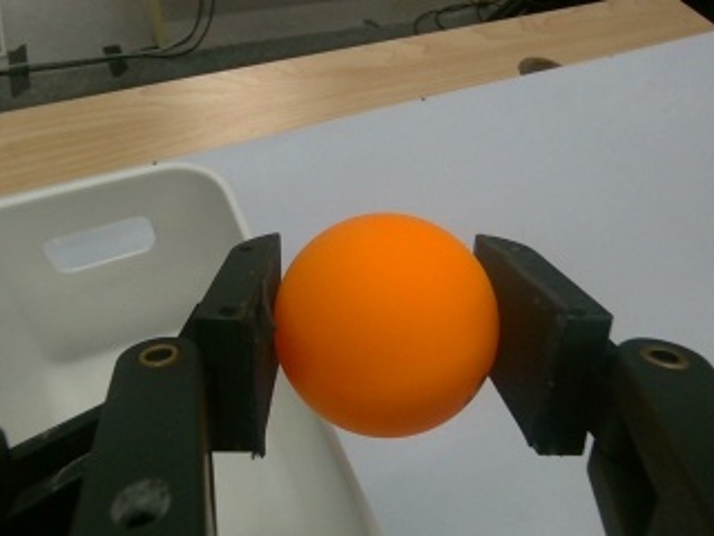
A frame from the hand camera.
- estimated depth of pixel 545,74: 41.9cm
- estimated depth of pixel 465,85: 43.4cm
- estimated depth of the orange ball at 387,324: 8.0cm
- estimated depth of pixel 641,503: 6.7cm
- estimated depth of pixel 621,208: 34.2cm
